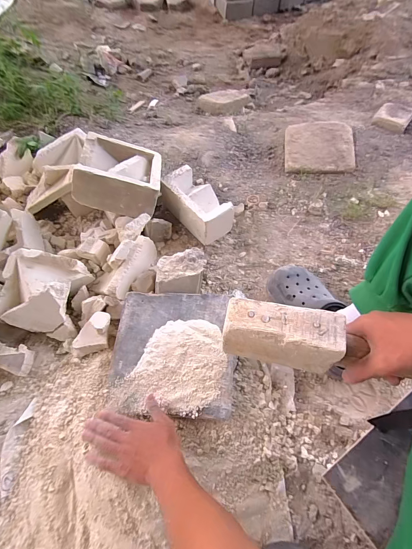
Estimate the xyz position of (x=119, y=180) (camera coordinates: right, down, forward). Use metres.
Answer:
(-0.203, -0.220, 0.685)

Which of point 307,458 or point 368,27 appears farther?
point 368,27

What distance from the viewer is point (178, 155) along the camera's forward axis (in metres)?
0.941

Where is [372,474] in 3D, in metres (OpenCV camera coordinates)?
(0.251, 0.302, 0.422)

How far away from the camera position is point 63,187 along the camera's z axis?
782 millimetres

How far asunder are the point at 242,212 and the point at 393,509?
68.9 cm

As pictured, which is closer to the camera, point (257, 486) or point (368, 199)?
point (257, 486)

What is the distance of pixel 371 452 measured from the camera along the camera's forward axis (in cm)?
43.6

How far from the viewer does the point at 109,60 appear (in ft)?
5.339

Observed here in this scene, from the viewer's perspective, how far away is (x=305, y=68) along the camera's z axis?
1538 mm

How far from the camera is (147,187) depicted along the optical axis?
2.300 ft

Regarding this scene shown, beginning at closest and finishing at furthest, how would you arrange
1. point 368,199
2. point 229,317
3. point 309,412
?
point 229,317 → point 309,412 → point 368,199

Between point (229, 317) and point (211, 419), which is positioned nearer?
point (229, 317)

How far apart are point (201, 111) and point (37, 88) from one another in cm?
66.6

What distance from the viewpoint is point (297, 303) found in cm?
60.7

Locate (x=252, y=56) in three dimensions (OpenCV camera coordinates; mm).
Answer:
(249, -1172, 1573)

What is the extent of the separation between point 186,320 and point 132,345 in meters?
0.120

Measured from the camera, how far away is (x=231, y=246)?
0.790 m

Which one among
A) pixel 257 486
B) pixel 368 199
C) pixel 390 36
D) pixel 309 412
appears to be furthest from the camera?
pixel 390 36

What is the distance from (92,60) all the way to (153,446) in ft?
6.221

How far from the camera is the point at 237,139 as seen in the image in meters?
1.022

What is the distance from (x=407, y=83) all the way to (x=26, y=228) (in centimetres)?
142.4

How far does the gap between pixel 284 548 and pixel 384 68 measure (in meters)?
1.601
